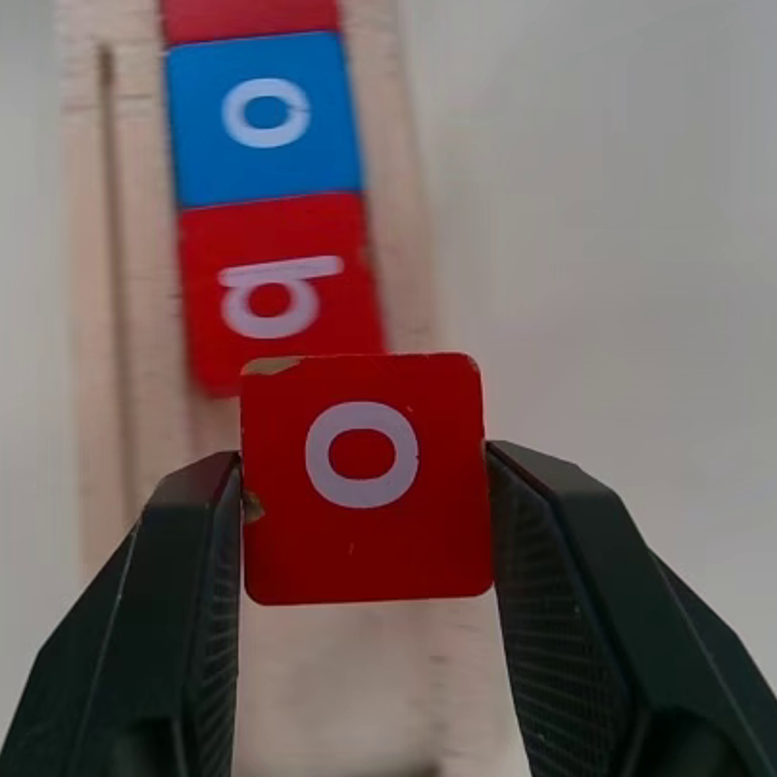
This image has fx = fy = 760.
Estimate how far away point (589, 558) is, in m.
0.07
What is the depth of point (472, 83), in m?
0.14
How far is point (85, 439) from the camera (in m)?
0.12
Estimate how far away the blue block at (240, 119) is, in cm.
12.7
